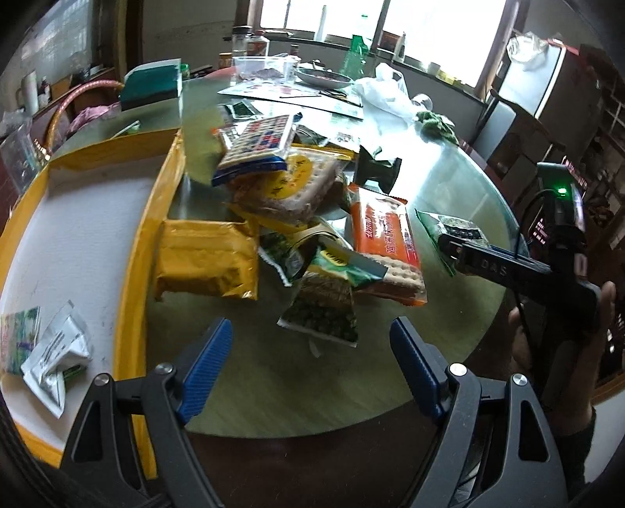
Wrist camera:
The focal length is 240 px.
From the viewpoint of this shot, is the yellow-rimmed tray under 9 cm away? No.
